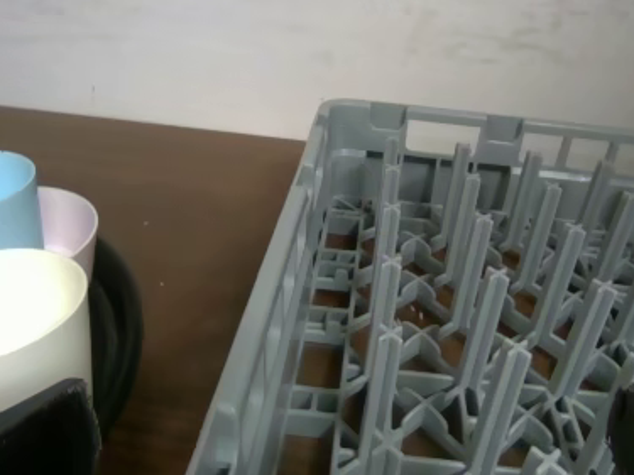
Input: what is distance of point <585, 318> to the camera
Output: 27.0 centimeters
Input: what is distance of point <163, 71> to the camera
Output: 61.1 centimeters
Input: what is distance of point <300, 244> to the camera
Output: 29.6 centimeters
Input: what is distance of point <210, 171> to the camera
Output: 55.4 centimeters
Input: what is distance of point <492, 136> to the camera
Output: 42.6 centimeters
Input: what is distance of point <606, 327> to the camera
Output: 34.8 centimeters
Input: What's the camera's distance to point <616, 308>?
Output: 37.4 centimeters
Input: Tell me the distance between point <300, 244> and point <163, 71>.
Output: 40.1 centimeters
